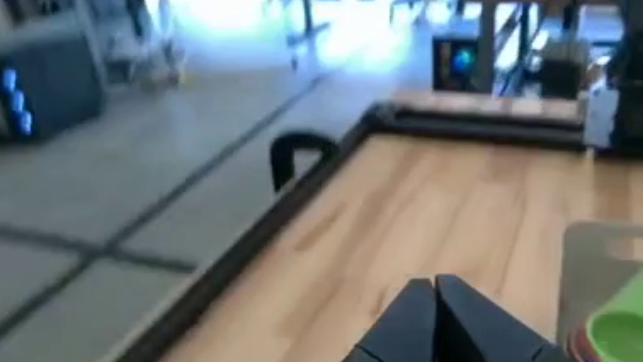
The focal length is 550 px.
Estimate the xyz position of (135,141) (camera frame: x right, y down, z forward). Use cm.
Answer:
(-117.5, -24.5, 367.3)

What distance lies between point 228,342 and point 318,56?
4.260 metres

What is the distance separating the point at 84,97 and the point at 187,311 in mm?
3890

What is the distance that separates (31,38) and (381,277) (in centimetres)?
395.0

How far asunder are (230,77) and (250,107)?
778mm

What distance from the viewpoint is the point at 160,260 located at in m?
2.339

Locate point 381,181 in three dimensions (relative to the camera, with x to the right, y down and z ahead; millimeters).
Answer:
(82, 0, 732)

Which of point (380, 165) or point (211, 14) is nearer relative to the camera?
point (380, 165)

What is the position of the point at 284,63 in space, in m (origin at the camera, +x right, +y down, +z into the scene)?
(-0.290, -0.983, 4.739)

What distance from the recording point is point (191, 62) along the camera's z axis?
17.067 ft

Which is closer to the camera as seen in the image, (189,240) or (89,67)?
(189,240)

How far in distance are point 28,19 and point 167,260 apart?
9.264 ft

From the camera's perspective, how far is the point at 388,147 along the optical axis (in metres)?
0.832

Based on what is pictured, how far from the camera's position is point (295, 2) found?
5376 millimetres

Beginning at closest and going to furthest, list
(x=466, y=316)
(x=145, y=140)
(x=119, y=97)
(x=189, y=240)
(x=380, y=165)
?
(x=466, y=316) → (x=380, y=165) → (x=189, y=240) → (x=145, y=140) → (x=119, y=97)

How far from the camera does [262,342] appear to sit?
47.8cm

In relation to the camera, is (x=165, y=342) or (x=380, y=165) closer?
(x=165, y=342)

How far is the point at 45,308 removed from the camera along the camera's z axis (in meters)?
2.123

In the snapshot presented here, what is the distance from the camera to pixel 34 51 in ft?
12.218

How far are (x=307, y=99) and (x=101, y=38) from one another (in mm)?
2097

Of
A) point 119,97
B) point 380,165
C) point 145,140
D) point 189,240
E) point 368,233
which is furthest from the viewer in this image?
point 119,97

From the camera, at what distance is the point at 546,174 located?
27.64 inches

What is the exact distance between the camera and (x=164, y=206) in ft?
9.165
